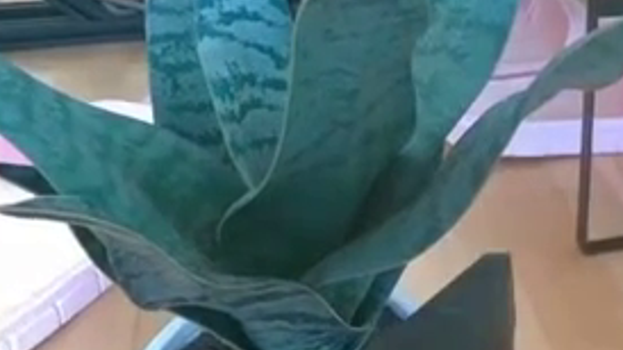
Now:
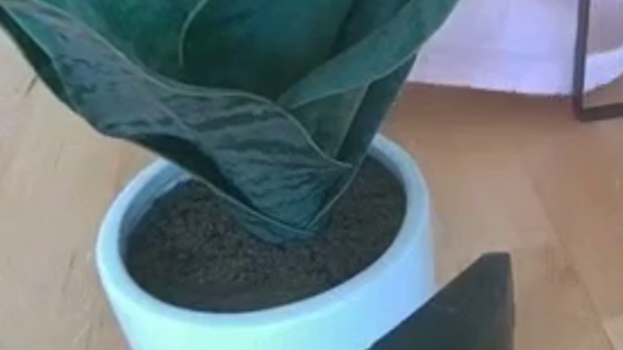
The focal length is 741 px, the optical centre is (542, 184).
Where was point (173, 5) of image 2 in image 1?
[209, 178]
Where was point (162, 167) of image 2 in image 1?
[188, 322]
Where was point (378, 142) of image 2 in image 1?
[394, 294]
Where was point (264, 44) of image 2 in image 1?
[294, 225]
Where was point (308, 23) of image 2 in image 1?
[334, 206]
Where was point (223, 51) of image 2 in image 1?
[257, 232]
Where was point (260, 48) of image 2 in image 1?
[290, 229]
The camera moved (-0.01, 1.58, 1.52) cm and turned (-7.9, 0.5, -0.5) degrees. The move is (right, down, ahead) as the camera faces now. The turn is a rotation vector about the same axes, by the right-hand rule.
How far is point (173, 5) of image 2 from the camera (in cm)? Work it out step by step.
Same point in image 1: (209, 178)
Lens distortion: small
Corrected for the turn = (209, 178) rotated by (7.9, -0.5, 0.5) degrees = (198, 72)
Parallax in y = 72 - 5 = 67 px
Pixels from centre = 72 - 184 = -112 px
Depth = (focal length * move down - pixels from centre * move ahead) / parallax = (741 * 1.58 - (-112) * 1.52) / 67 = (1170.78 - (-170.24)) / 67 = 1341.02 / 67 = 20.0 cm
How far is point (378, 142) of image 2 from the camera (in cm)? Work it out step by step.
Same point in image 1: (394, 294)
Lens distortion: small
Corrected for the turn = (394, 294) rotated by (7.9, -0.5, 0.5) degrees = (388, 190)
Parallax in y = 190 - 142 = 48 px
Pixels from centre = 190 - 184 = 6 px
Depth = (focal length * move down - pixels from centre * move ahead) / parallax = (741 * 1.58 - 6 * 1.52) / 48 = (1170.78 - 9.12) / 48 = 1161.66 / 48 = 24.2 cm
